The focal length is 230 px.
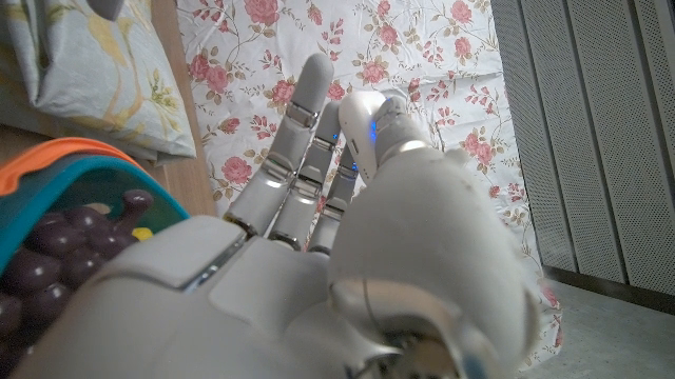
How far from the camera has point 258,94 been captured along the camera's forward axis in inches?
22.81

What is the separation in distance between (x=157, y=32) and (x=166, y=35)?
0.039m

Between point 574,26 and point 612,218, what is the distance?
32.87 inches

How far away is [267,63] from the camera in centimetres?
58.5

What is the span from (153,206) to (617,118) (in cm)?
157.9

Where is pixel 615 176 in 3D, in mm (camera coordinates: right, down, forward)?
(1210, -86, 1038)

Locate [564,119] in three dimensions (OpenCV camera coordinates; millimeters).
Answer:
(1132, -367, 1191)

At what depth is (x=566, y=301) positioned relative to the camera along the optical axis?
1.176 meters

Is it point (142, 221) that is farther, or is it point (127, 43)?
point (127, 43)

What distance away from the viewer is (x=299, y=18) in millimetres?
597

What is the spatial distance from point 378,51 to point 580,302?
1459 mm

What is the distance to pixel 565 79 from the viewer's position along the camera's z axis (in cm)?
115.1

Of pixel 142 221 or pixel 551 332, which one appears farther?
pixel 551 332

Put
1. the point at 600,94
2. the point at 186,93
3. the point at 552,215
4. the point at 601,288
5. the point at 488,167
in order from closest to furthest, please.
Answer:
1. the point at 186,93
2. the point at 488,167
3. the point at 600,94
4. the point at 601,288
5. the point at 552,215

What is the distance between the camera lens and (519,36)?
1.318 m

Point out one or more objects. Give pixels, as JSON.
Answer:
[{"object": "toy grapes", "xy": [41, 263]}]

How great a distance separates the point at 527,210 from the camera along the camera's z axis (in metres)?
0.710

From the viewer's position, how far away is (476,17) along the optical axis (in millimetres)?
671
